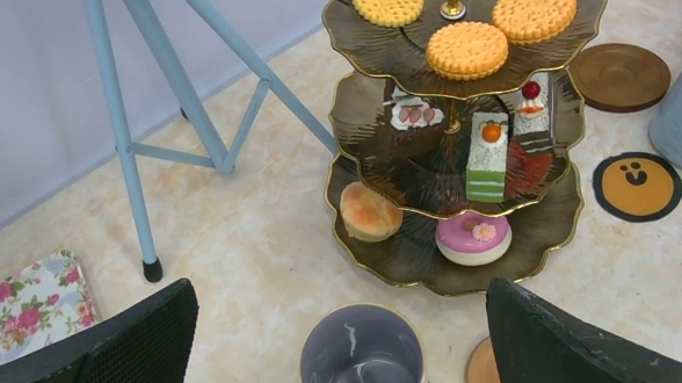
Operator: Compared with the spot now at the image centre, does the pink dome cake slip out of the picture later or earlier when the camera turns right? Format: JSON
Robot: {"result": "later"}
Operator: Should a rope on the pink dome cake be pulled leftwards to centre it in the frame? Format: JSON
Robot: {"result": "yes"}
